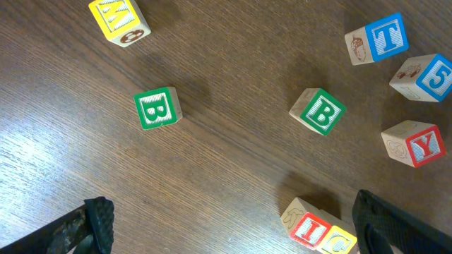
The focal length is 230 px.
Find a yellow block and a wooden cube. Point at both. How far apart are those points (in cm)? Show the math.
Yellow block: at (337, 243), depth ≈ 21.3 cm
Wooden cube: at (421, 81), depth ≈ 19.0 cm
Offset across the image ≈ 15.8 cm
Depth offset = 21.3 - 19.0 = 2.3 cm
Distance = sqrt(offset across the image^2 + depth offset^2) = sqrt(15.8^2 + 2.3^2) = 16.0 cm
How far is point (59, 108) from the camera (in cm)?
21.4
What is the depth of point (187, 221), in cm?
23.7
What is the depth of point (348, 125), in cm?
22.5
